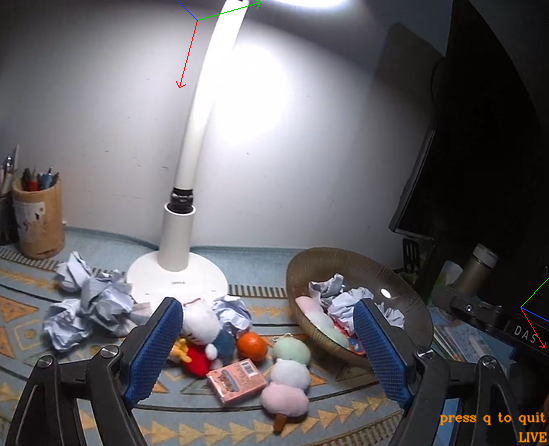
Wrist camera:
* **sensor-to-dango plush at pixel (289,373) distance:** 9.9 inches
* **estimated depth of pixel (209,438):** 6.9 inches
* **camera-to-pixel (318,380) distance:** 11.1 inches
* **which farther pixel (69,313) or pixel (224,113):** Pixel (224,113)
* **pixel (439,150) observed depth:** 14.1 inches
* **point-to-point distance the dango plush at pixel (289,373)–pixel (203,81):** 14.2 inches
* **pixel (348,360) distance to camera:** 10.7 inches
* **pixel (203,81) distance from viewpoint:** 10.3 inches
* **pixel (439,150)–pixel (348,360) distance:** 14.6 inches
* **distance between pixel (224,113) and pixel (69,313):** 13.7 inches
